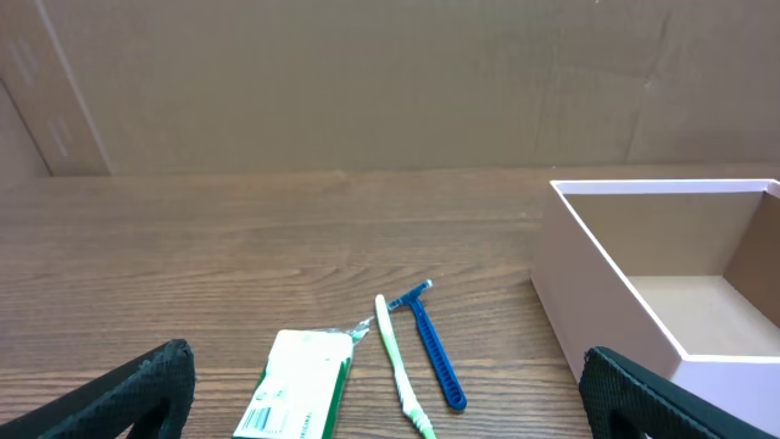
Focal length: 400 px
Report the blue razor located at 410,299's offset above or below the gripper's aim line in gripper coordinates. Down: 0.143 meters
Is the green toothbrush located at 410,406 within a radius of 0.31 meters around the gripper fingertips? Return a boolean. True
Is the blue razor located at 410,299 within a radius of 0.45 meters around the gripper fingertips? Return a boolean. True
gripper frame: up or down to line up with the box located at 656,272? Down
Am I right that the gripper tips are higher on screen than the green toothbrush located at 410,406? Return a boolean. True
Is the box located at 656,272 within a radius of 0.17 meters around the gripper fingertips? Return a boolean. False
